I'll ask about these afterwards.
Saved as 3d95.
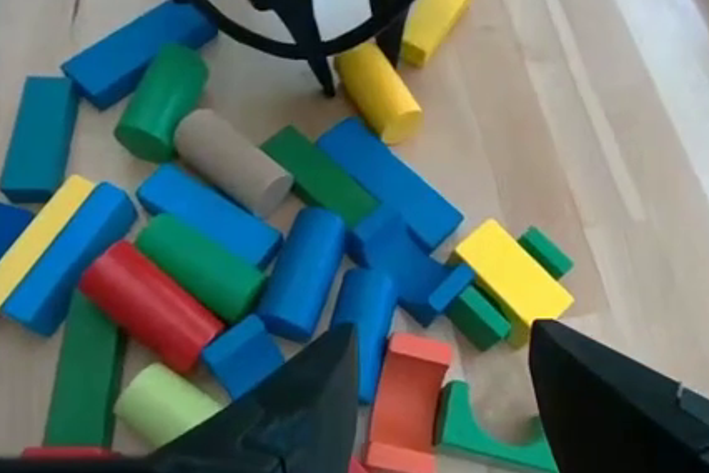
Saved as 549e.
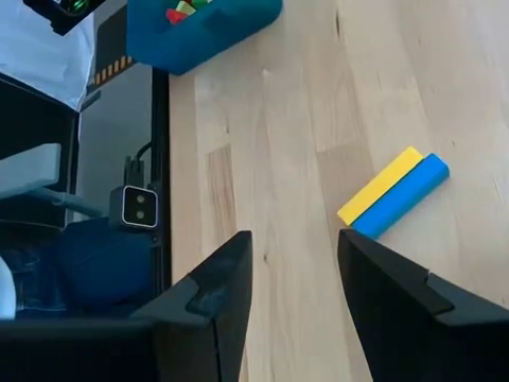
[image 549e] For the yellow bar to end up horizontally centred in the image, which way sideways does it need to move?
Left
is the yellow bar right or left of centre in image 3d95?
Left
